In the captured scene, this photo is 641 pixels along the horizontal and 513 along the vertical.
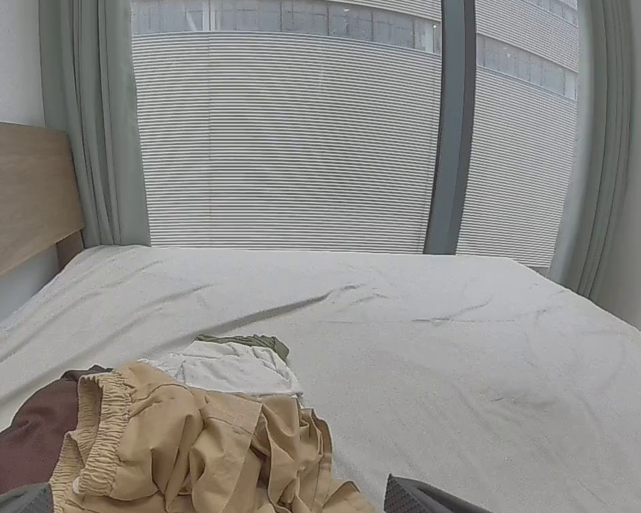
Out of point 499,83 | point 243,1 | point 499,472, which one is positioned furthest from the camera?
point 499,83

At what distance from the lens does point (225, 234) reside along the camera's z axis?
149.0cm

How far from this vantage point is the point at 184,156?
1375 millimetres

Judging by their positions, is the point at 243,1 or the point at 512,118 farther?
the point at 512,118

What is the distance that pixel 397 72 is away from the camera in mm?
1568

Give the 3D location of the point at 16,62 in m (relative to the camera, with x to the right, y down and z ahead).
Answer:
(-0.904, -0.683, 0.800)

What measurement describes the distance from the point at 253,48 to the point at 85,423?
4.928 ft

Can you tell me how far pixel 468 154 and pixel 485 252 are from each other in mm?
486

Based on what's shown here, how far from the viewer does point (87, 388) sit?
12.26 inches

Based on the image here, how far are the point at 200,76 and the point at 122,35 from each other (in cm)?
35.7

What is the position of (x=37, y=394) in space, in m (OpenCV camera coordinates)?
(-0.353, 0.172, 0.331)

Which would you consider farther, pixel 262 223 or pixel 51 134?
pixel 262 223

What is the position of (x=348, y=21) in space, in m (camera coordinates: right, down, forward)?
(0.171, -1.011, 1.455)

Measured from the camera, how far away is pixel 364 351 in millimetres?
708

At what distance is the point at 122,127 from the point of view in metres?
1.121

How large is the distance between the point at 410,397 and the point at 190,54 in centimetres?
143.9

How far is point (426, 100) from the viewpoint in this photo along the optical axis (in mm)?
1639

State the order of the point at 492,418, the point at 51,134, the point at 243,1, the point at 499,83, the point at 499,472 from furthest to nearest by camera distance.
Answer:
the point at 499,83
the point at 243,1
the point at 51,134
the point at 492,418
the point at 499,472

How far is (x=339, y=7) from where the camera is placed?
143.2 cm

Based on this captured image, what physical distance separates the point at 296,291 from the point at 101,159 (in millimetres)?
878

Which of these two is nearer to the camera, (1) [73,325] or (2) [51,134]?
(1) [73,325]

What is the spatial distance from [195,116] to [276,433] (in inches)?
53.03

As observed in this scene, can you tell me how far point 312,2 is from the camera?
4.575ft
